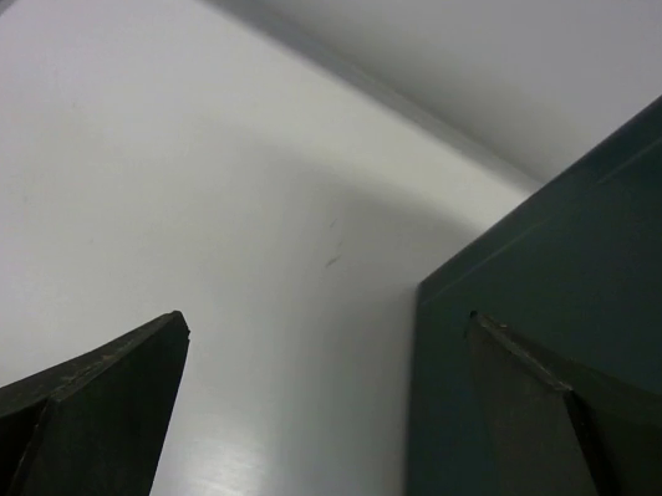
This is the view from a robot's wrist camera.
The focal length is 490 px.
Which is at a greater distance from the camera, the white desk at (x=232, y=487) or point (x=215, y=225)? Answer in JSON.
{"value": "point (x=215, y=225)"}
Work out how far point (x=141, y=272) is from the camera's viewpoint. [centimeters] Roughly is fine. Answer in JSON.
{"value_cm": 39}
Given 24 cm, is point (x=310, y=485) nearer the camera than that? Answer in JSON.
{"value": false}
